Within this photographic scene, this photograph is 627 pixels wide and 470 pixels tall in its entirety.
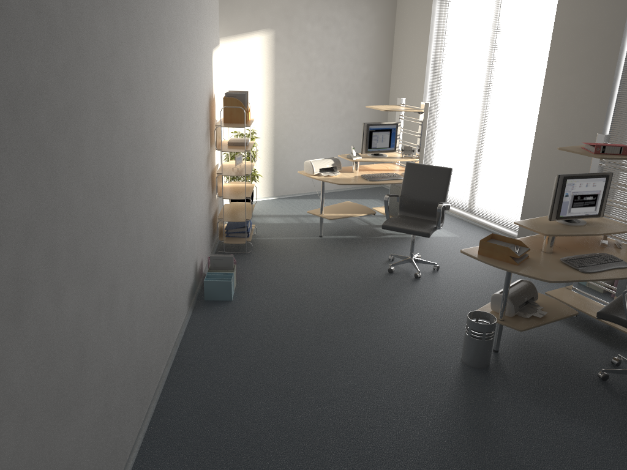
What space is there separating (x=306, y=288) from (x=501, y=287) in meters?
1.91

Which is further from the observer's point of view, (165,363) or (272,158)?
(272,158)

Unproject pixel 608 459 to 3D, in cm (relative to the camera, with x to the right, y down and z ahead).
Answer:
(171, 130, 315)

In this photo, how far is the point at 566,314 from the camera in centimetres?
422

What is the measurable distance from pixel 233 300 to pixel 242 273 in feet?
1.94

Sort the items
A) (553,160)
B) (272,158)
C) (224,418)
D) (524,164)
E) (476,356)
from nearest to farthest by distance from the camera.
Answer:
(224,418), (476,356), (553,160), (524,164), (272,158)

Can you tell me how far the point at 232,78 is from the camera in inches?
281

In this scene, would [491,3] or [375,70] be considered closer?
[491,3]

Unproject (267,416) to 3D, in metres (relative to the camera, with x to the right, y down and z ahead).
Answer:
(-0.29, 1.14, 3.41)

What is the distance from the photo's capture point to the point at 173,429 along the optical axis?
10.7 feet

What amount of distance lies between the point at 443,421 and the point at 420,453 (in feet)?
1.13

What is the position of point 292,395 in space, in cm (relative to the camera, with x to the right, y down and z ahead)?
(-14, 107, 362)

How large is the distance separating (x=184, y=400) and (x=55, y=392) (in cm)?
156

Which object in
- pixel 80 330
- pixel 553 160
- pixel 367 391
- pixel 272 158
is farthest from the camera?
pixel 272 158

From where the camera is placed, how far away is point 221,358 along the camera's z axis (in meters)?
3.99

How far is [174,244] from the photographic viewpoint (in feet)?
13.3

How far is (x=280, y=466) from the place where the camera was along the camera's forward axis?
9.89 ft

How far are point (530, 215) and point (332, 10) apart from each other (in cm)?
384

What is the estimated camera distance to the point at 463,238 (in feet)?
21.7

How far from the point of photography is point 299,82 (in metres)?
7.60

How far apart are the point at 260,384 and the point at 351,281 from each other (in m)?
1.87

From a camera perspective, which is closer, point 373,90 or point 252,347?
point 252,347

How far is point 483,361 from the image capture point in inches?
156
